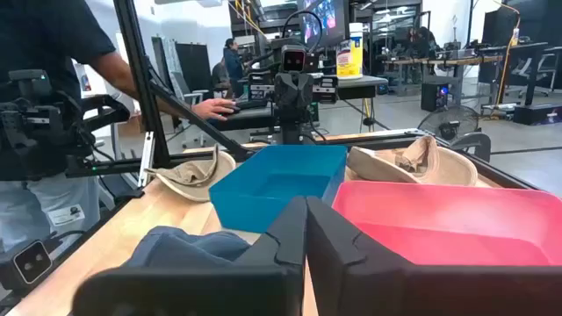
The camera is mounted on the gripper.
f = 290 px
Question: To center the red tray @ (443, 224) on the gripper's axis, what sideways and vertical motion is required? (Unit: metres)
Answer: Shift 0.218 metres to the right and 0.165 metres down.

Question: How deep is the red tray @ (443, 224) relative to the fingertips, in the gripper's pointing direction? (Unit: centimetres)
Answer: 24.0 centimetres from the fingertips.

